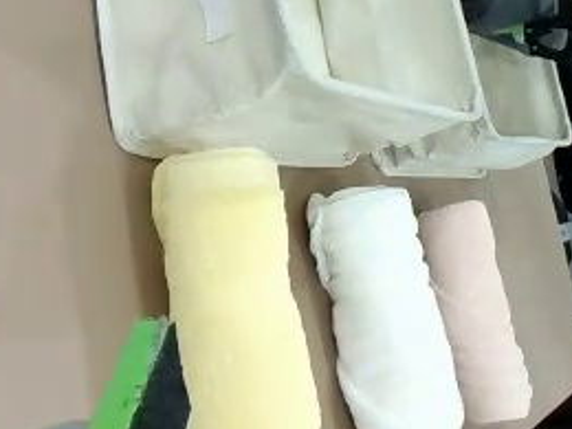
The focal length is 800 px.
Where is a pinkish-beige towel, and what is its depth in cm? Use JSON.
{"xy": [460, 243], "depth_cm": 74.5}
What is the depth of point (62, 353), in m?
0.374
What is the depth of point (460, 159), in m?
0.786
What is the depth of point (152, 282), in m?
0.450
